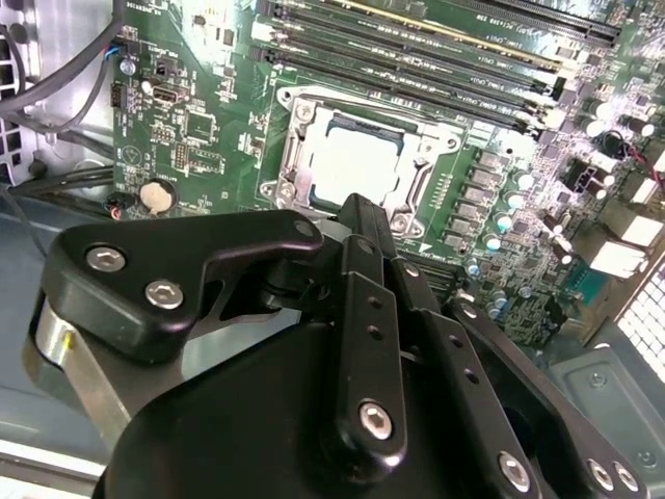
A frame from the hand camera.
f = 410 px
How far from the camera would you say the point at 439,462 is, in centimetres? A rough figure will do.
7 cm.
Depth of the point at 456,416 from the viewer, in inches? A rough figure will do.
3 in.
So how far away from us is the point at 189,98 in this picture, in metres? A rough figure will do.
0.23 m.
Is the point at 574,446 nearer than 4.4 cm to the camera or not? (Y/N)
N.
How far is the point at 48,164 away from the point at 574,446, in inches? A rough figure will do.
13 in.
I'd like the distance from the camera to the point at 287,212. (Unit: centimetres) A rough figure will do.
11 cm.
